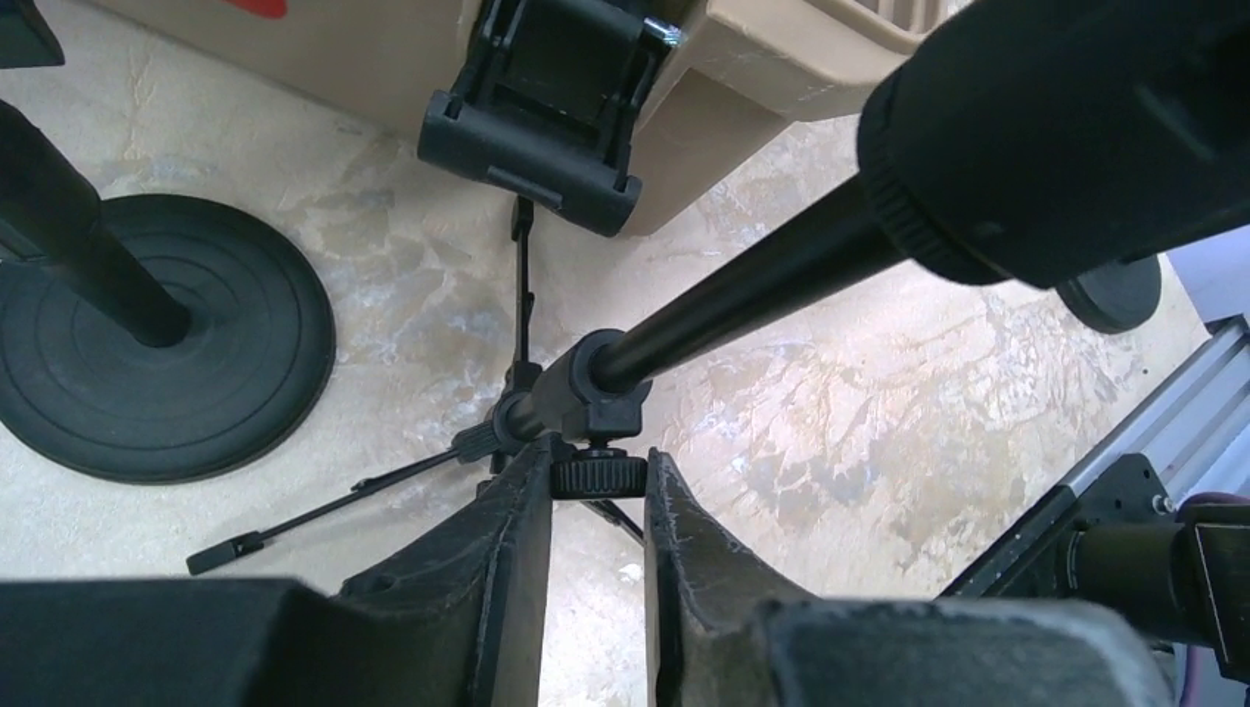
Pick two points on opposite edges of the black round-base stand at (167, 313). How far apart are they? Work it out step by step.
Physical span ≈ 10.7 cm
Opposite edges: (167, 196), (167, 482)
Span in the image = 482 - 196 = 286 px
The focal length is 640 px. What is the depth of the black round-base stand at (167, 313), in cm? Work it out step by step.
Depth = focal length * physical span / span in the image = 640 * 10.7 / 286 = 23.9 cm
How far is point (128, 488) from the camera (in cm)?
22.6
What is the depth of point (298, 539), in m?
0.24
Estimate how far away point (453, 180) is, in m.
0.30
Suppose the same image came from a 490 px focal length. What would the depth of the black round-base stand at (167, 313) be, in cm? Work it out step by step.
Depth = focal length * physical span / span in the image = 490 * 10.7 / 286 = 18.3 cm
